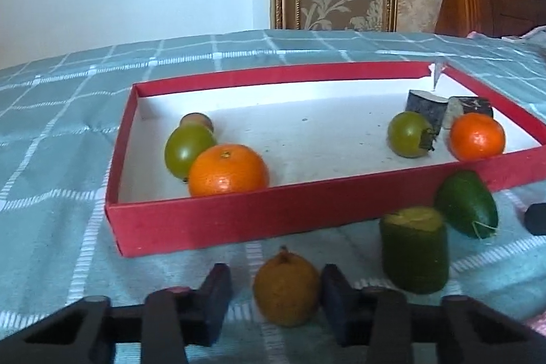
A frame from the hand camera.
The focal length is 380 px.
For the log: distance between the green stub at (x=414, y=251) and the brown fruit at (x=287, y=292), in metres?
Roughly 0.059 m in a straight line.
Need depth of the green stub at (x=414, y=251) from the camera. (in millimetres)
I'd say 157 mm.
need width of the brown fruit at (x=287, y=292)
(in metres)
I'd say 0.029 m.
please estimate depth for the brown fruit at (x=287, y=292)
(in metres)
0.144 m, roughly.
